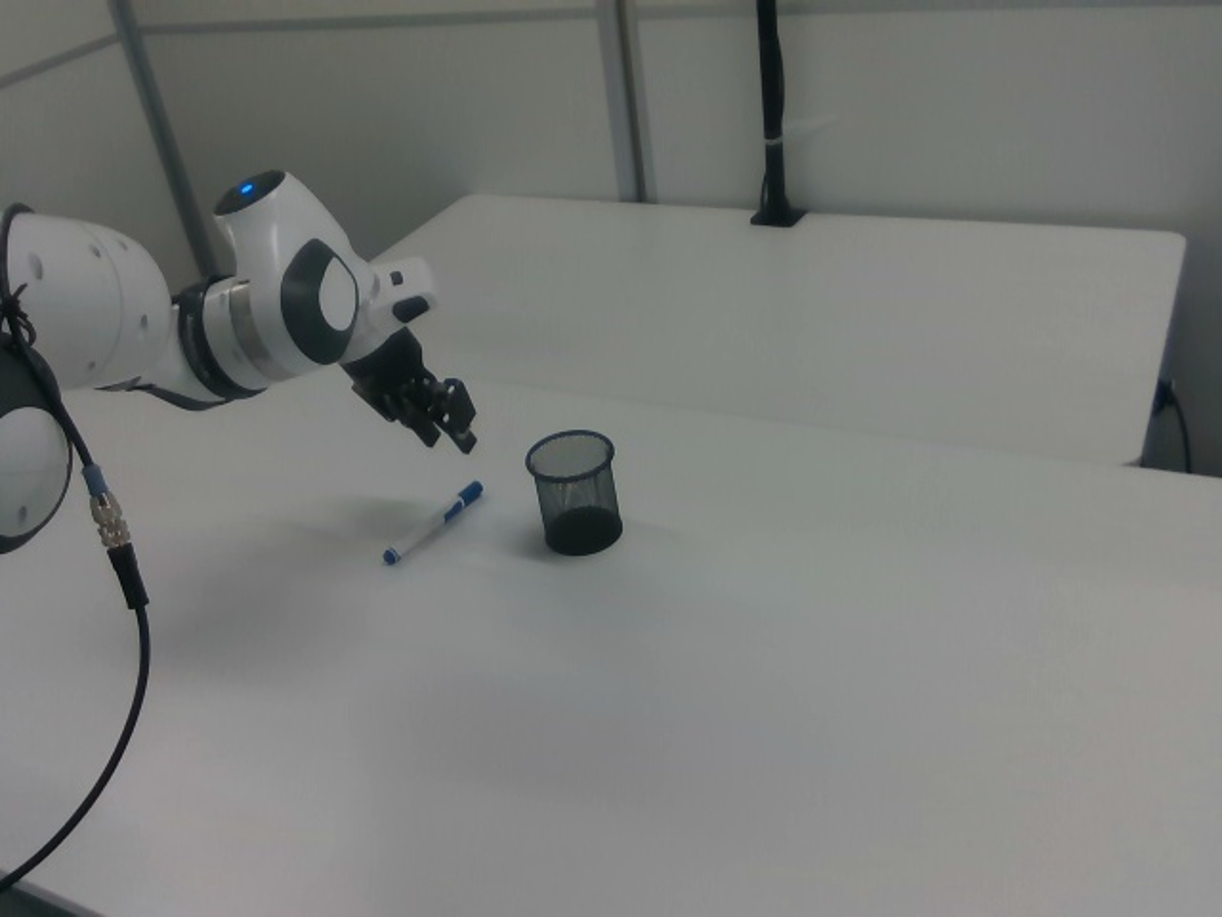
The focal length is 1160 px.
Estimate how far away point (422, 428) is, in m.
1.24
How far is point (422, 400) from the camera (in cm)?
115.8
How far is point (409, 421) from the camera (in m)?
1.22
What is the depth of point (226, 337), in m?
0.95
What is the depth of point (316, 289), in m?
0.95
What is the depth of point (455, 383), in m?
1.14
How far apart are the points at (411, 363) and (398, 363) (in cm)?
1.6
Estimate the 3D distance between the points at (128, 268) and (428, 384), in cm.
43.1
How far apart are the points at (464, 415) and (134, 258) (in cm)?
46.5
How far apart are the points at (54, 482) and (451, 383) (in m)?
0.55
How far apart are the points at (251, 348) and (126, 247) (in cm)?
20.9
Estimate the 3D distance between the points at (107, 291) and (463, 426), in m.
0.49
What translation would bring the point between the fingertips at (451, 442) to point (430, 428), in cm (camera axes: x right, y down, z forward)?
-2.4, -1.5, 0.8
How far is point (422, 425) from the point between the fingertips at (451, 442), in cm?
3.5
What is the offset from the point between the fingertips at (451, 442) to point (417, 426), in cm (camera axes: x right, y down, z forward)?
-3.5, -1.6, -0.9
